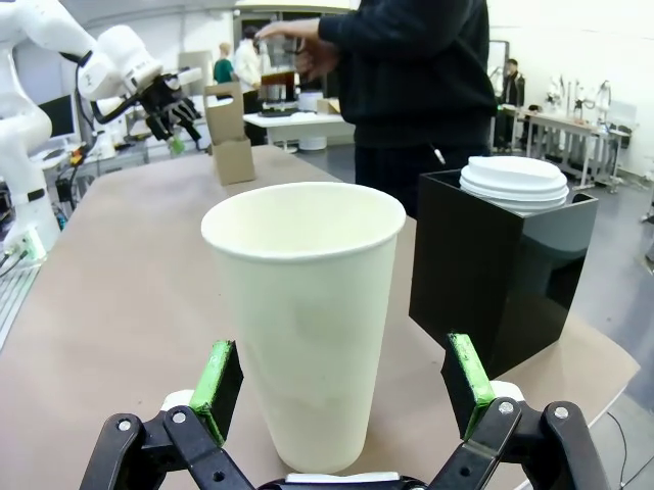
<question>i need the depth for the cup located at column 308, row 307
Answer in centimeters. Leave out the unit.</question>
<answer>13.3</answer>
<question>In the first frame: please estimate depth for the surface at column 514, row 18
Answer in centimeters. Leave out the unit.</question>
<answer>567.1</answer>
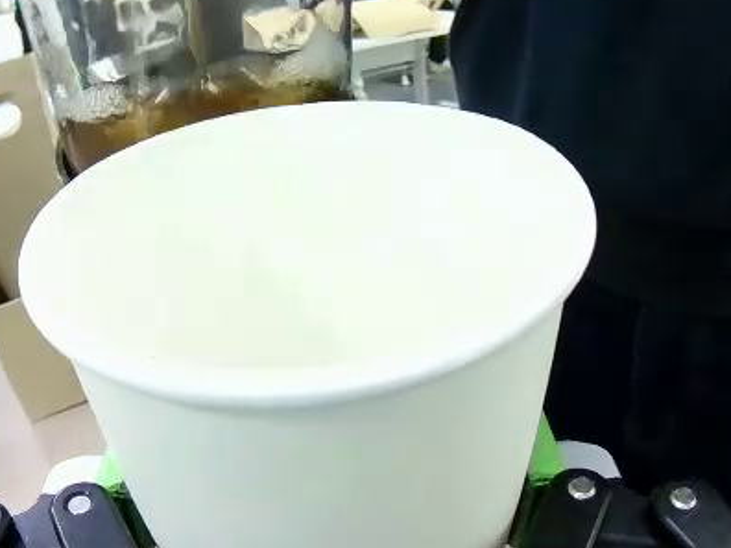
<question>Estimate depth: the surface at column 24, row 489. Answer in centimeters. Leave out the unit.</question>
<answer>35.5</answer>
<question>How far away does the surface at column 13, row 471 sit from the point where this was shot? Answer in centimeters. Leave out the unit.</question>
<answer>36.8</answer>
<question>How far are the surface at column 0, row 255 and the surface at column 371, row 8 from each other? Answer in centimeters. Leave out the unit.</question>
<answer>146.9</answer>
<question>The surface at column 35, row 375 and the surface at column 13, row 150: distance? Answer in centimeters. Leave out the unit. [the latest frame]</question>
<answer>16.1</answer>
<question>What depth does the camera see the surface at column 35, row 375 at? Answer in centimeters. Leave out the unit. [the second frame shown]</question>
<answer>40.0</answer>
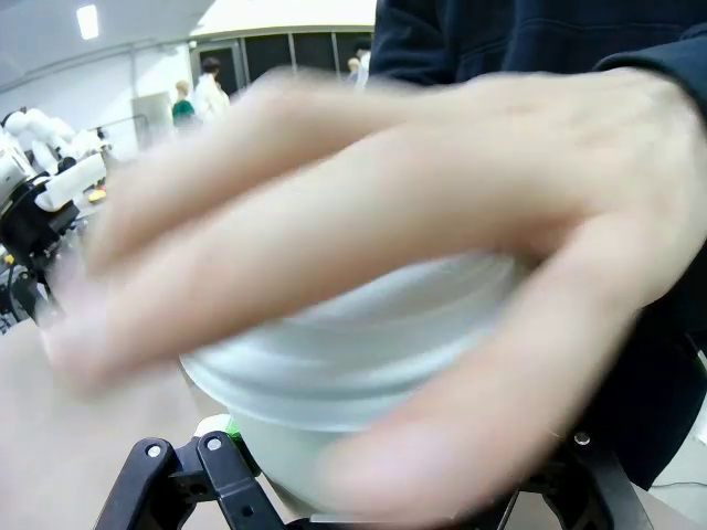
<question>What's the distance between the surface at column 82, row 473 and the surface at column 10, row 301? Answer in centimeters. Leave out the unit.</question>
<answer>184.5</answer>
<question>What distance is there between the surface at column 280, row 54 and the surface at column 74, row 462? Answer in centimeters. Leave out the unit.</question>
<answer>691.5</answer>
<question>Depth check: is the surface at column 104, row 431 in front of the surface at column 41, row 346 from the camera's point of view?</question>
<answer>yes</answer>
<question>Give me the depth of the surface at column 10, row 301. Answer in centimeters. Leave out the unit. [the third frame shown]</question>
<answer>146.3</answer>
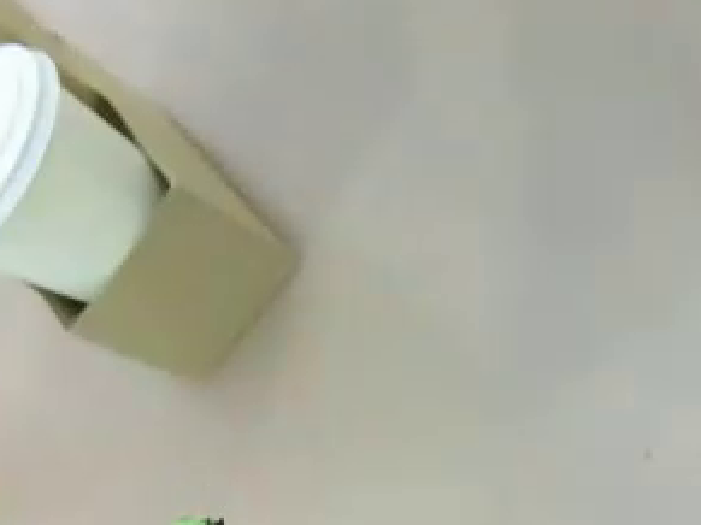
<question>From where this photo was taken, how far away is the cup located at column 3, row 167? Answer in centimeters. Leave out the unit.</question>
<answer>30.7</answer>
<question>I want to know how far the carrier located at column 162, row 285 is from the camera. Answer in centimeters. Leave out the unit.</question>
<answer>38.8</answer>
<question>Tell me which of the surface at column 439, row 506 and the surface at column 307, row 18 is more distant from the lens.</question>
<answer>surface at column 307, row 18</answer>
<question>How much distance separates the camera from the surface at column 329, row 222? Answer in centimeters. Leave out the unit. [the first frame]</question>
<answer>19.8</answer>
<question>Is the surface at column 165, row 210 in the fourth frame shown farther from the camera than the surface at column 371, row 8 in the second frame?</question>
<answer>no</answer>
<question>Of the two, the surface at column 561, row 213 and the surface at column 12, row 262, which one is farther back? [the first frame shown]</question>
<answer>surface at column 12, row 262</answer>
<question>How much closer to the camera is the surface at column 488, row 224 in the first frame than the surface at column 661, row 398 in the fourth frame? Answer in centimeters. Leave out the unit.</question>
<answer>7.9</answer>
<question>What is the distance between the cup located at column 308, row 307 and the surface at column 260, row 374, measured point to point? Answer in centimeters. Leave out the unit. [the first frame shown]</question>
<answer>5.1</answer>
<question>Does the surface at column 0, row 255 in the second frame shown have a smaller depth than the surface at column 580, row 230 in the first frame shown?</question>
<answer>no</answer>
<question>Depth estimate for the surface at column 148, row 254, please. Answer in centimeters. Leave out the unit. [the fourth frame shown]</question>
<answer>37.4</answer>
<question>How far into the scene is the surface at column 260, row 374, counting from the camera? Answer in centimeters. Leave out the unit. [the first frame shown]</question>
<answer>16.2</answer>
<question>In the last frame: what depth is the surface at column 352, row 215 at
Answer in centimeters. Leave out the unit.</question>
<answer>42.2</answer>
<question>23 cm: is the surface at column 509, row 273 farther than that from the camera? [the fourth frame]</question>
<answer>yes</answer>
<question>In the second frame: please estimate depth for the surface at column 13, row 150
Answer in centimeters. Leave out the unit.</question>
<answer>42.6</answer>
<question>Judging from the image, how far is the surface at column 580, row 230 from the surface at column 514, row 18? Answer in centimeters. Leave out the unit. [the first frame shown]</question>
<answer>796.6</answer>
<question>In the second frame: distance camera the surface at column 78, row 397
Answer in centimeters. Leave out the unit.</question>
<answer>42.5</answer>
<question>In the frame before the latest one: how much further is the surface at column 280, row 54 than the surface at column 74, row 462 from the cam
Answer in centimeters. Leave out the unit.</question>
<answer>565.7</answer>
